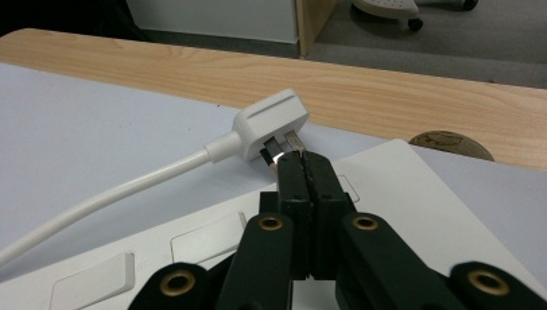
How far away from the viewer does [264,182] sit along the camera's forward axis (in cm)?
15.7

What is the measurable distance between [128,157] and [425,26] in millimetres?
1602

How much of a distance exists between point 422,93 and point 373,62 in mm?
1154

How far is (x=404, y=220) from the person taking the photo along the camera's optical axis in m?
0.10

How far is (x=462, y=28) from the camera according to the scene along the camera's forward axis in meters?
1.35

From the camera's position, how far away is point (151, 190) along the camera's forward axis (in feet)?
0.53

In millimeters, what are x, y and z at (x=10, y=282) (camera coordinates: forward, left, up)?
(109, 98, -48)

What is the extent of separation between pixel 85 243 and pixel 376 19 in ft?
5.52

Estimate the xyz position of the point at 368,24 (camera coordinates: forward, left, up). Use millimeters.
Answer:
(1483, -483, 661)

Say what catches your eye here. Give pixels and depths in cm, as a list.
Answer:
- strip (408, 198): 11.1 cm
- round brown disc (450, 142): 18.5 cm

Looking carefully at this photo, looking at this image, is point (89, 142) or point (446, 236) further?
point (89, 142)

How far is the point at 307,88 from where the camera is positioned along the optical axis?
0.24 meters

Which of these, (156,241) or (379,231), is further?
(156,241)

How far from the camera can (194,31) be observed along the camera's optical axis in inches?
58.34

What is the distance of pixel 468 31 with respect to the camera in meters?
1.33

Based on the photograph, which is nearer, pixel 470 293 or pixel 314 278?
pixel 470 293

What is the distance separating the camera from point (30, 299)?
0.10 meters

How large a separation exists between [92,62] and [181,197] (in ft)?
0.84
